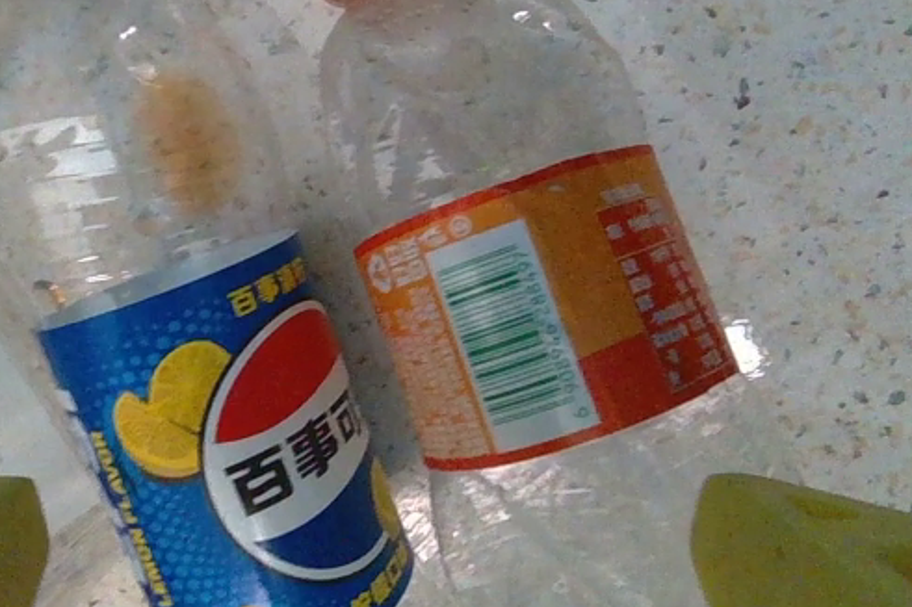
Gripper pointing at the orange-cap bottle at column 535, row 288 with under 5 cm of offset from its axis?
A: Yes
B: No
A
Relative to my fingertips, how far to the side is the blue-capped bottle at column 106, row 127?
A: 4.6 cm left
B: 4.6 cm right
A
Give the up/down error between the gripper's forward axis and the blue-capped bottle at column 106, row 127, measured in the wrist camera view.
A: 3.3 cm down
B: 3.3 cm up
B
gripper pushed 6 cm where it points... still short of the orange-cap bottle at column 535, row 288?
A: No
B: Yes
A
